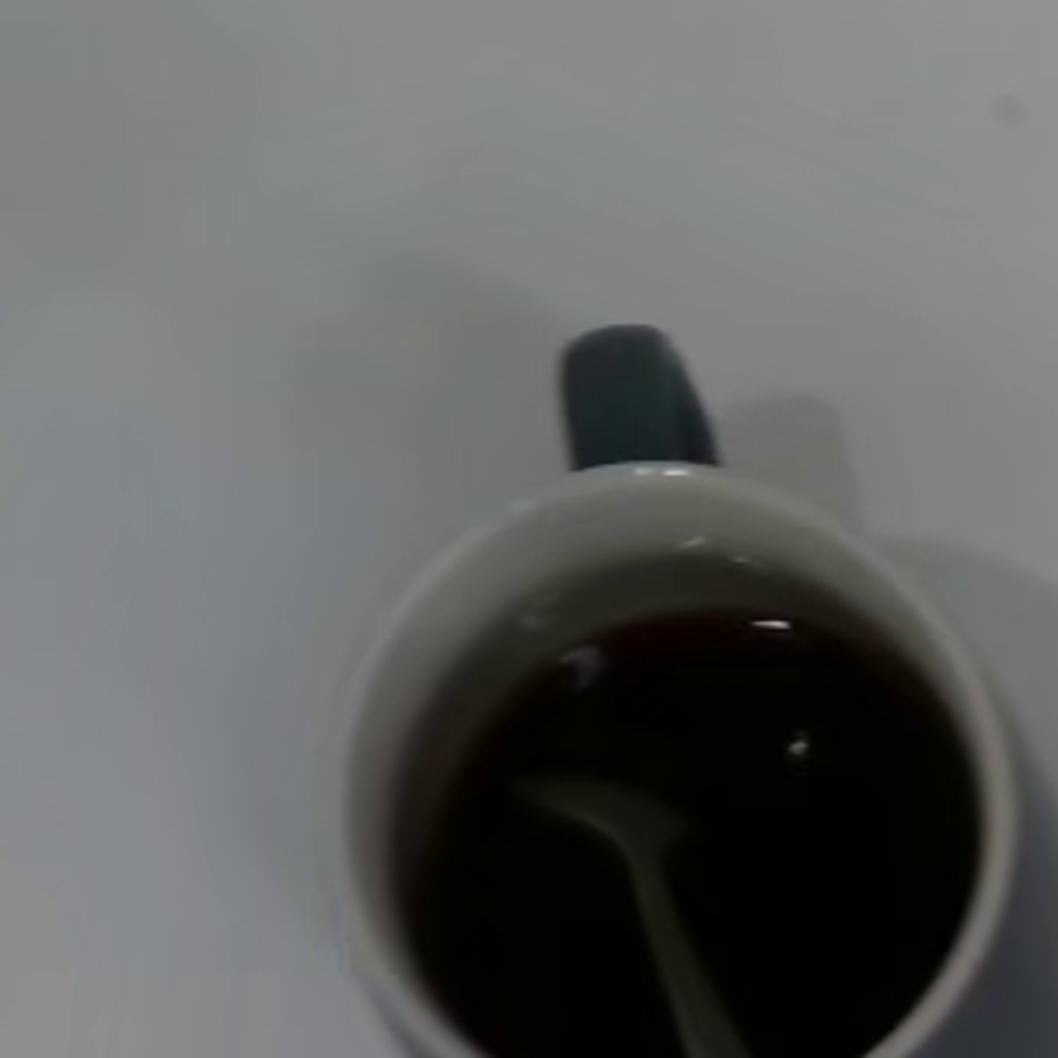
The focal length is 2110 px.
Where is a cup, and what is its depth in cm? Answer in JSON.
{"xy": [640, 529], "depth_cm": 29.7}
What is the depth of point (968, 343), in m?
0.344
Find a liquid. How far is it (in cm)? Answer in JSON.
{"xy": [811, 762], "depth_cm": 29.0}
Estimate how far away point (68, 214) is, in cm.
41.6
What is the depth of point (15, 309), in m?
0.408
